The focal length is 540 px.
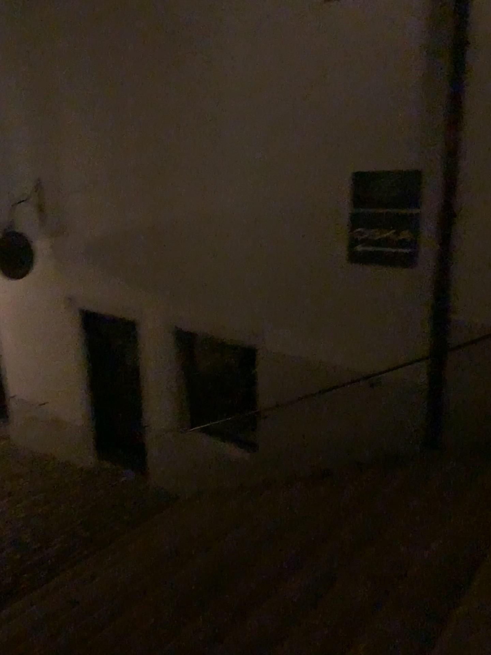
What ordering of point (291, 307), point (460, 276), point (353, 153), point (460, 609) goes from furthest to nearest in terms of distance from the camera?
point (291, 307), point (353, 153), point (460, 276), point (460, 609)

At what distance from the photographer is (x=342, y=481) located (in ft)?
14.6

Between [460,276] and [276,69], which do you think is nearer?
[460,276]

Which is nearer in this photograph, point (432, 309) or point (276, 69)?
point (432, 309)

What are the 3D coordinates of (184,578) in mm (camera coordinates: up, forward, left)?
(-1743, 3656, 407)

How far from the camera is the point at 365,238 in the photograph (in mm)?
4234

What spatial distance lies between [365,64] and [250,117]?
1.11 meters

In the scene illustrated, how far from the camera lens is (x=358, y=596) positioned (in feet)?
8.28

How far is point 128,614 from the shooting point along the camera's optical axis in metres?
3.50

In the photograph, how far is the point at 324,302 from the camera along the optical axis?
4.63m

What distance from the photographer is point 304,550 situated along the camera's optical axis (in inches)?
129

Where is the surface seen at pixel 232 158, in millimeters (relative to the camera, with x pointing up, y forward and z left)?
(1465, 4902, 106)

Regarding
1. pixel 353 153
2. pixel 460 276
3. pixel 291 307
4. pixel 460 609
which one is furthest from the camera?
pixel 291 307

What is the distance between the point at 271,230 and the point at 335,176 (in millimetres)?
785

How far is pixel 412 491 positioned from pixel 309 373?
5.11ft

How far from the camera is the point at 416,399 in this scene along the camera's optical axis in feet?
14.1

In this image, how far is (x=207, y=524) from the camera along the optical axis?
4.68 meters

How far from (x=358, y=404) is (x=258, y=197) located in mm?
2010

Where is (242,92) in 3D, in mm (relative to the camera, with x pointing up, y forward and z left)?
(1959, 4645, 13)

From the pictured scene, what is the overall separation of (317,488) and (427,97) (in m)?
3.10

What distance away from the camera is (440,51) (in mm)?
3574

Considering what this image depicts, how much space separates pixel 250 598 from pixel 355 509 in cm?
107
